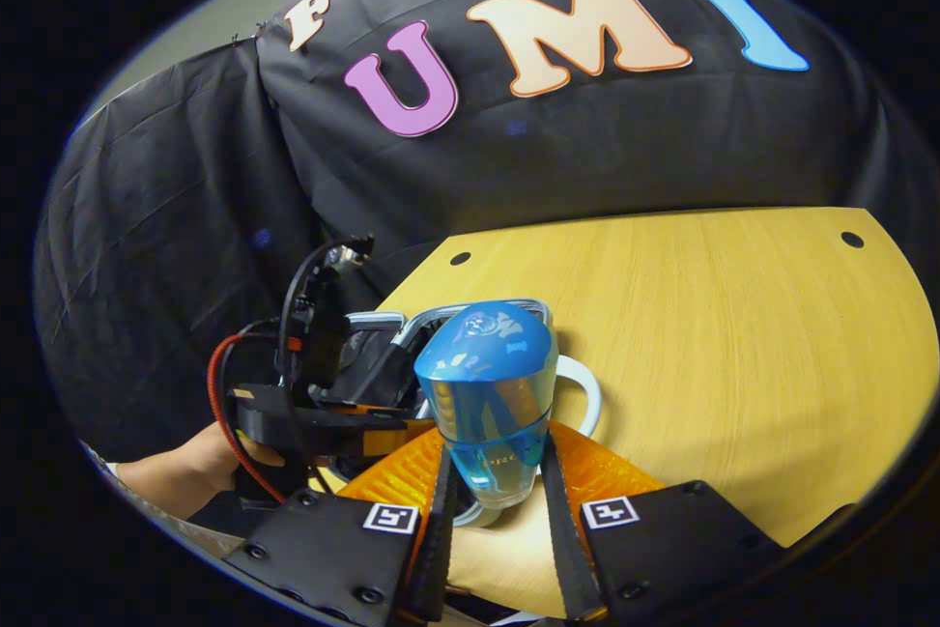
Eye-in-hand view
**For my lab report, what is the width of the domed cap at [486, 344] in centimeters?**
3.6

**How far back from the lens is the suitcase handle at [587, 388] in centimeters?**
29.3

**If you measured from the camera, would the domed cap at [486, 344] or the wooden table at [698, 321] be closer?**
domed cap

